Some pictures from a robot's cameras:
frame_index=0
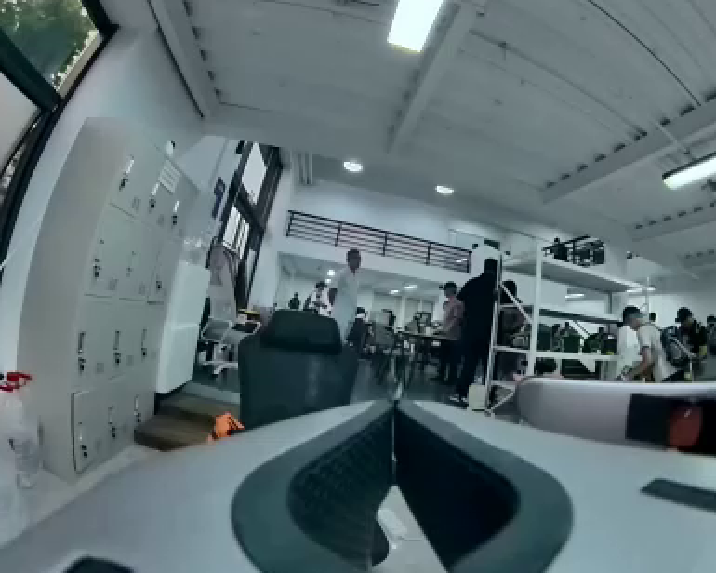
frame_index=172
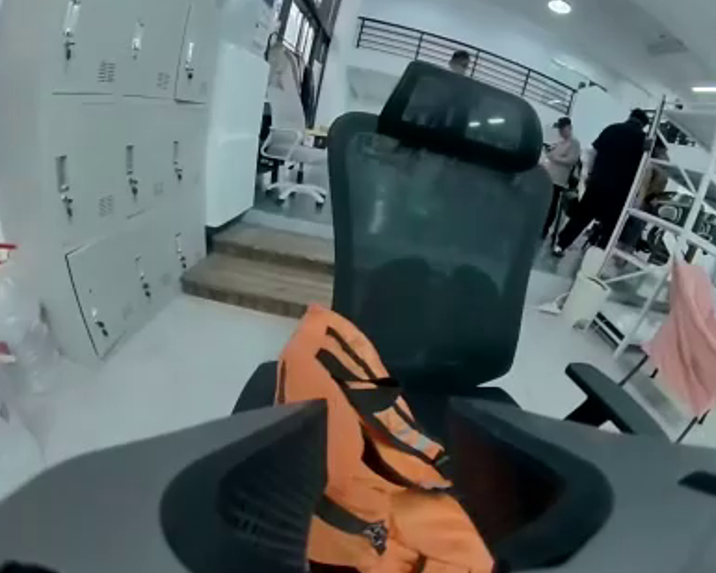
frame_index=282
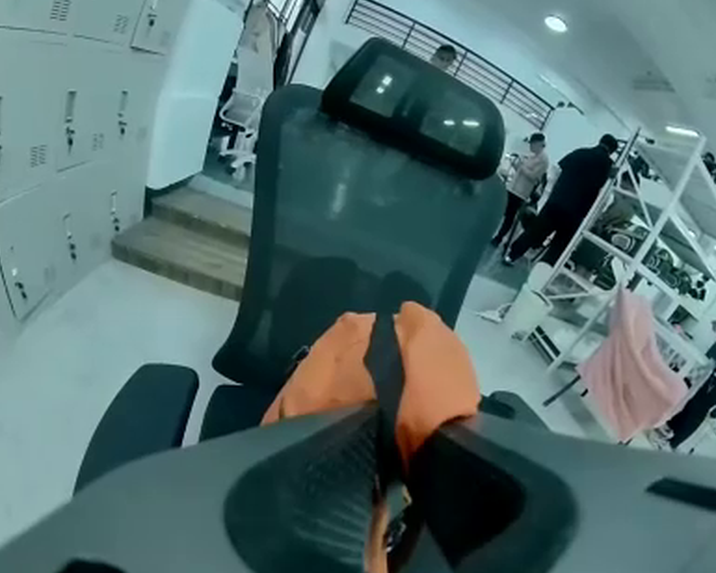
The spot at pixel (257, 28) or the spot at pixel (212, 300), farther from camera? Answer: spot at pixel (257, 28)
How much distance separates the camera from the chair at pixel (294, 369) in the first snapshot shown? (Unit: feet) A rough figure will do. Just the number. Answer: 4
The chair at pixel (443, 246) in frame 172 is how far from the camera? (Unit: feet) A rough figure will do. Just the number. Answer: 2
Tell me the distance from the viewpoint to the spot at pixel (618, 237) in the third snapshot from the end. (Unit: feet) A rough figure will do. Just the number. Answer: 10
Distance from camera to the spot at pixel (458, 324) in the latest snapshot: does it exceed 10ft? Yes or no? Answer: No.
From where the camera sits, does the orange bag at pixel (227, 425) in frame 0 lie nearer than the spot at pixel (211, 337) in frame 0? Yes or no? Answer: Yes.
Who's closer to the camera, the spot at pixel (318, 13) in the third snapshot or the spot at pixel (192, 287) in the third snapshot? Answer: spot at pixel (192, 287) in the third snapshot
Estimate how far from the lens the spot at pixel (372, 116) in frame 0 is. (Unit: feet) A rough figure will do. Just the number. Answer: 8
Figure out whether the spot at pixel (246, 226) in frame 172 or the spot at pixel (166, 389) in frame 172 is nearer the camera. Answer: spot at pixel (166, 389) in frame 172
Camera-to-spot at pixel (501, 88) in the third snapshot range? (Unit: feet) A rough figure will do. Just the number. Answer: 12
